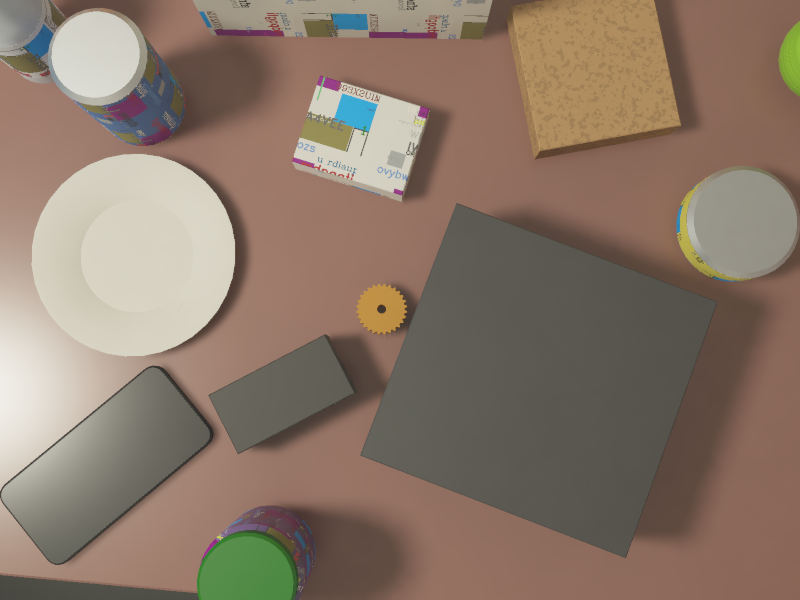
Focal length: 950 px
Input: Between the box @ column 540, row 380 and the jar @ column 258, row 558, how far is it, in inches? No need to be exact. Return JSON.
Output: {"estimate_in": 9}
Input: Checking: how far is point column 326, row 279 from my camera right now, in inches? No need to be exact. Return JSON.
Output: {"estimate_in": 29}
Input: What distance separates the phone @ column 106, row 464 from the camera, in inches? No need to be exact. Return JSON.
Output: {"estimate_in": 28}
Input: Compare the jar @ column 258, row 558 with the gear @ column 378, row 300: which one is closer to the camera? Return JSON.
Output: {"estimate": "jar"}
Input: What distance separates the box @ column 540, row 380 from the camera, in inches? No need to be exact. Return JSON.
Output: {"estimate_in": 25}
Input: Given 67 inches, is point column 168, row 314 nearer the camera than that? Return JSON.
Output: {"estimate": true}
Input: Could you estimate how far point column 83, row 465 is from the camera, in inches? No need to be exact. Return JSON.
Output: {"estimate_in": 28}
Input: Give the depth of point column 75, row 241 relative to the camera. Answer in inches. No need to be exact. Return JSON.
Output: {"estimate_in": 29}
